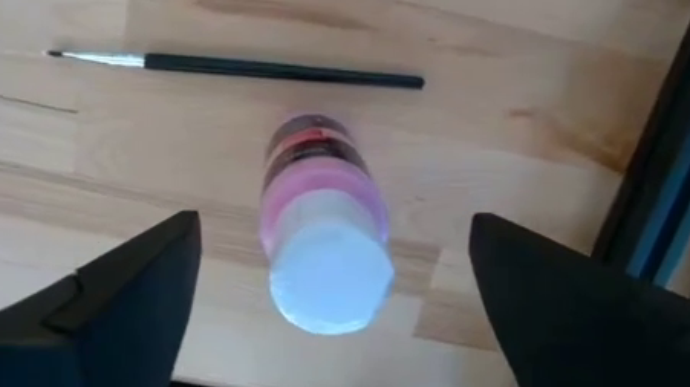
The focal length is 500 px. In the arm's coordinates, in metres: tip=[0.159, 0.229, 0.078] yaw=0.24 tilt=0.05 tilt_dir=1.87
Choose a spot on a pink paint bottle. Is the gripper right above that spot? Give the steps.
Pink paint bottle: pixel (326, 237)
Going straight down, the gripper lands at: (342, 233)
Offset right in the picture ≈ -0.004 m
Offset up in the picture ≈ 0.002 m
Picture right, in the arm's axes = (cos(yaw), sin(yaw)) = (cos(0.24), sin(0.24)) = (0.971, 0.238)
Picture up, in the arm's axes = (-sin(yaw), cos(yaw)) = (-0.238, 0.971)
Move = offset right × picture right + offset up × picture up = -0.004 × (0.971, 0.238) + 0.002 × (-0.238, 0.971) = (-0.004, 0.001) m
Target = tip + move = (0.159, 0.229) + (-0.004, 0.001) = (0.155, 0.230) m
Length of the move = √((-0.004)² + 0.001²) = 0.004 m
Lined up (within 0.02 m)? 0.004 < 0.02, so yes
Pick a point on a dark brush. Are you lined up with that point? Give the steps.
Dark brush: pixel (253, 68)
Going straight down, the gripper lands at: (342, 233)
Offset right in the picture ≈ -0.026 m
Offset up in the picture ≈ 0.023 m
Picture right, in the arm's axes = (cos(yaw), sin(yaw)) = (cos(0.24), sin(0.24)) = (0.971, 0.238)
Picture up, in the arm's axes = (-sin(yaw), cos(yaw)) = (-0.238, 0.971)
Move = offset right × picture right + offset up × picture up = -0.026 × (0.971, 0.238) + 0.023 × (-0.238, 0.971) = (-0.031, 0.016) m
Target = tip + move = (0.159, 0.229) + (-0.031, 0.016) = (0.128, 0.245) m
Length of the move = √((-0.031)² + 0.016²) = 0.035 m
Lined up (within 0.02 m)? 0.035 ≥ 0.02, so no
